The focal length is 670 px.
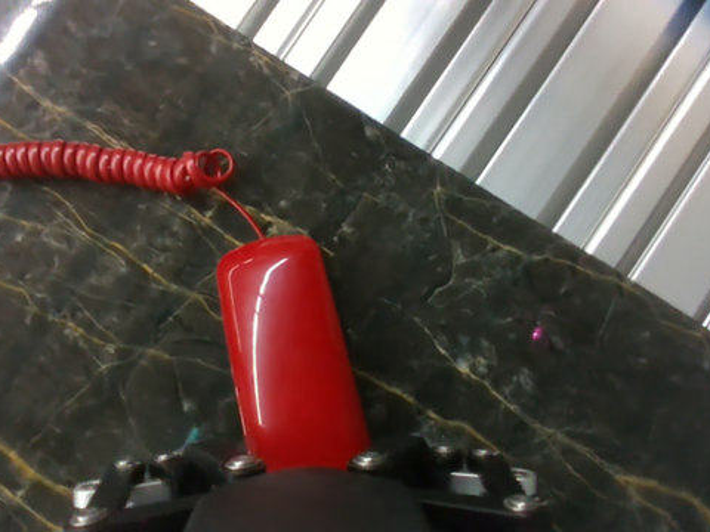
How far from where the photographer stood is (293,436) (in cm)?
25.8

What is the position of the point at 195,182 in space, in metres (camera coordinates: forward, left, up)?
(0.279, 0.067, 0.035)

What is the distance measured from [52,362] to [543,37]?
0.265 m

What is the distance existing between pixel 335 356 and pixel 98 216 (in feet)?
0.413

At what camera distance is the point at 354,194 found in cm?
30.0

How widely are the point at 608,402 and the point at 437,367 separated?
2.99 inches

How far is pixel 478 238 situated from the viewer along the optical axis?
0.990ft

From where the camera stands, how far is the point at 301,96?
30.2cm

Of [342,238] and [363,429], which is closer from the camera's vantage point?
[363,429]

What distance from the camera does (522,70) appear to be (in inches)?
12.11

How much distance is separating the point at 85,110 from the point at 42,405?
0.438 feet

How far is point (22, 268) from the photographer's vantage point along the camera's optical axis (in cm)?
29.2

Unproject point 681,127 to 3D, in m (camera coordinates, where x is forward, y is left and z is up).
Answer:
(0.310, -0.146, 0.062)

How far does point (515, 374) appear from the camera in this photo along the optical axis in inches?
11.79

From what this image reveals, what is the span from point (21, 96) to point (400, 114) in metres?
0.172

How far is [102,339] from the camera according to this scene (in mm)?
292

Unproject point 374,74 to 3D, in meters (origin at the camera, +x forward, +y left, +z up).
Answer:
(0.304, -0.009, 0.087)

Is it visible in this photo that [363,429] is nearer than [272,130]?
Yes

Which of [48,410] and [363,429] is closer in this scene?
[363,429]

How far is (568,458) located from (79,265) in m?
0.232

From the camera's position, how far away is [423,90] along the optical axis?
1.001ft
